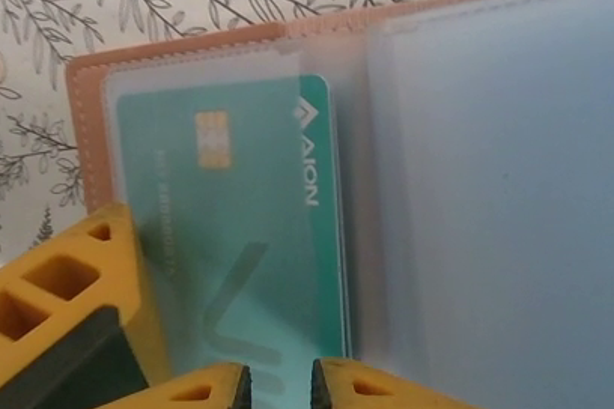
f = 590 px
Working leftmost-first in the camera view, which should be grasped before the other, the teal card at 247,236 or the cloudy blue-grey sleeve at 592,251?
the teal card
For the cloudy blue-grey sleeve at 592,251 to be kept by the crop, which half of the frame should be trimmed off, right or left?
left
